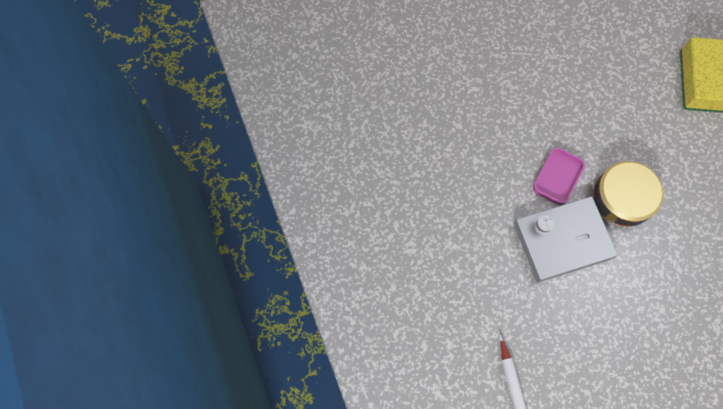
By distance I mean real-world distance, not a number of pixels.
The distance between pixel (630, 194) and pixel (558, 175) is 9.7 centimetres.
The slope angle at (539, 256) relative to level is 0°.
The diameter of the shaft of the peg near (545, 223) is 2.1 centimetres.
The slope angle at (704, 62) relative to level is 0°.
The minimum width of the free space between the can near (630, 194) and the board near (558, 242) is 0.6 centimetres.
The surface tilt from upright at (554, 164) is 90°.
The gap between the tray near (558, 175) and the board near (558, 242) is 0.5 centimetres.
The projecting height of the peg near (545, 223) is 1.7 centimetres.
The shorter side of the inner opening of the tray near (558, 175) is 4.5 centimetres.
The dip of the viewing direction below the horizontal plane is 72°.
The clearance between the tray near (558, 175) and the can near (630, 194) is 2.3 centimetres.
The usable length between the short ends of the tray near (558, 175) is 6.8 centimetres.
